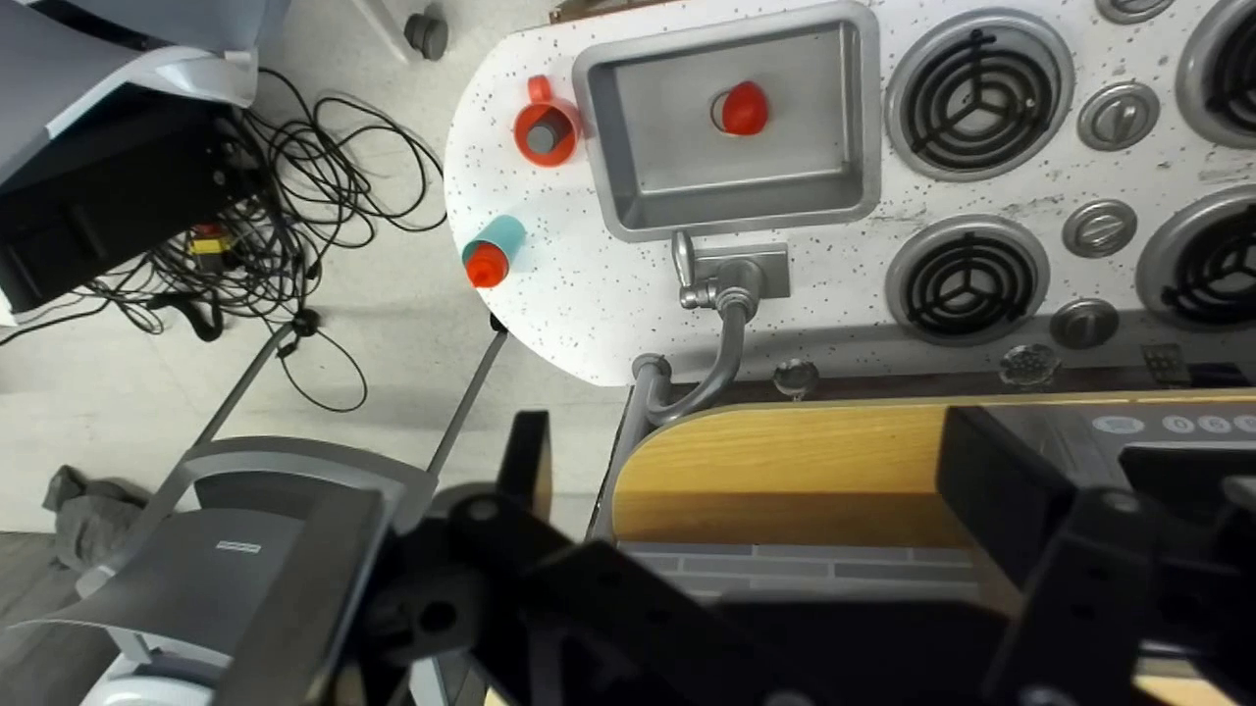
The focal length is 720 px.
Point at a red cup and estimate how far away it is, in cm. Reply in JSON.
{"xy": [547, 121], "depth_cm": 60.1}
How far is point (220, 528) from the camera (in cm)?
113.9
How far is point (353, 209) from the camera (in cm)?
142.8
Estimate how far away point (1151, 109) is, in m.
0.55
